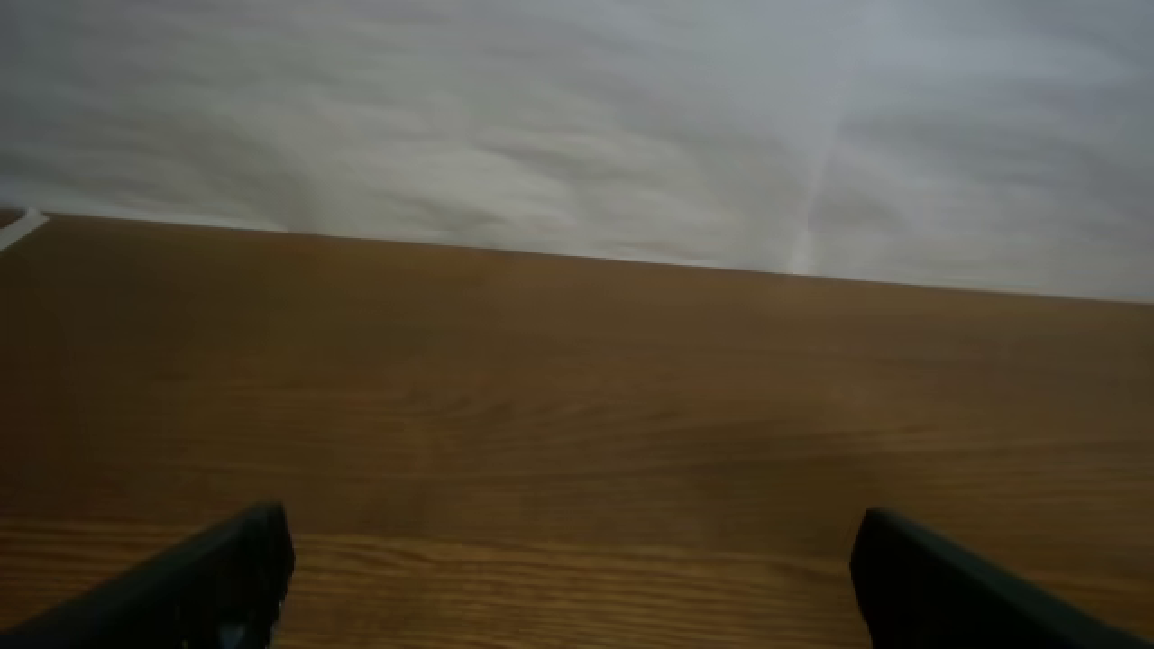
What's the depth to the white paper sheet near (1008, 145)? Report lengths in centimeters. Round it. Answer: 59
